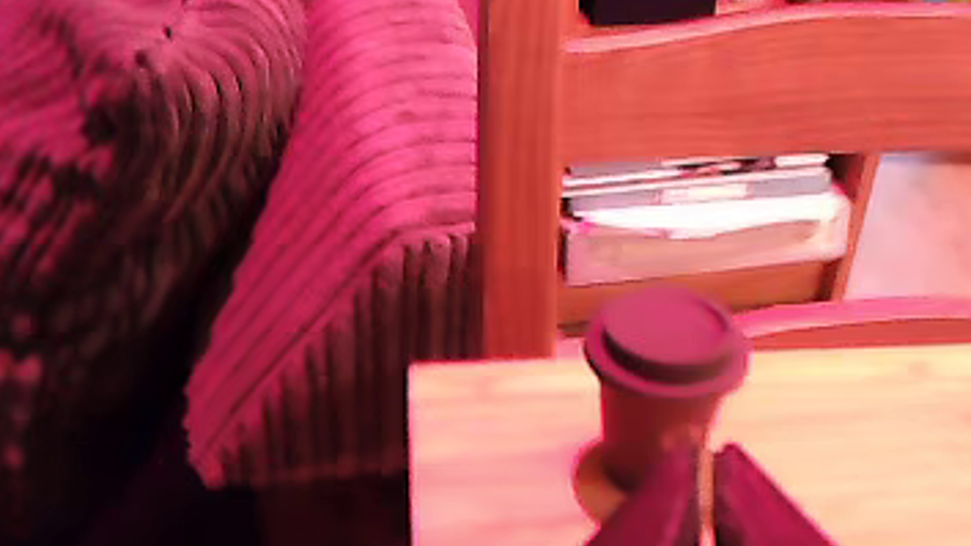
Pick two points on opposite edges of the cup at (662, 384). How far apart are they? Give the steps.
Actual size ≈ 3.1 cm
Endpoints: (603, 394), (743, 371)
Size in the image = √((743 - 603)² + (394 - 371)²) = 142 px
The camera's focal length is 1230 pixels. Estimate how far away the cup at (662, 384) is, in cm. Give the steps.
Distance = focal length · actual size / size in the image = 1230 · 3.1 / 142 = 26.9 cm
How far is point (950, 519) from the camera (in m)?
0.295
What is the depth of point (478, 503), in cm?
28.4
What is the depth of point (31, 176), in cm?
62.6
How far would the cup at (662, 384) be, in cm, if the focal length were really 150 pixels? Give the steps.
Distance = focal length · actual size / size in the image = 150 · 3.1 / 142 = 3.3 cm
